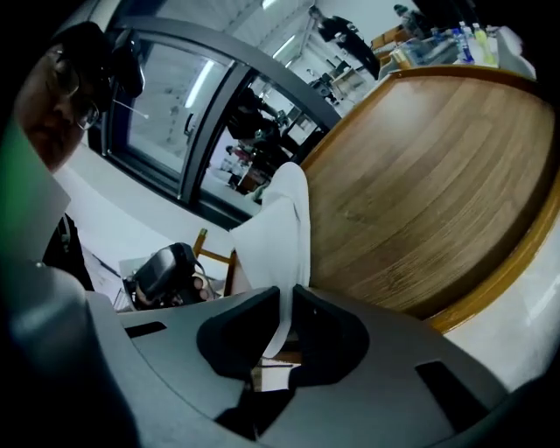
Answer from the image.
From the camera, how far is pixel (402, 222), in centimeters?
8 centimeters.

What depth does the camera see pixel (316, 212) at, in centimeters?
17 centimeters.

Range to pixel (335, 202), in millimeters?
151 millimeters.

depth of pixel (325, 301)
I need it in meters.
0.08 meters.

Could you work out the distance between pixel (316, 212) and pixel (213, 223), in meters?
0.88 meters.

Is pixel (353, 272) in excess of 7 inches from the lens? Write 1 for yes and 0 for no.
0

